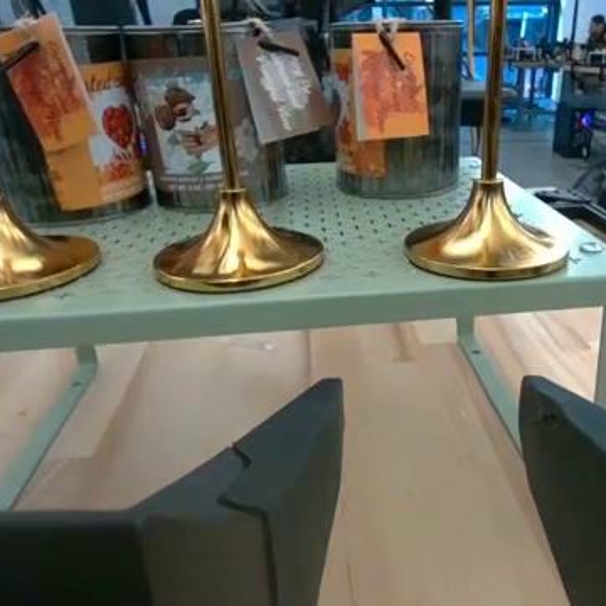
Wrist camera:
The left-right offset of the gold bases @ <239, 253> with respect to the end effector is 6.4 cm left.
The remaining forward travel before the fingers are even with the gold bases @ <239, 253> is 9.7 cm.
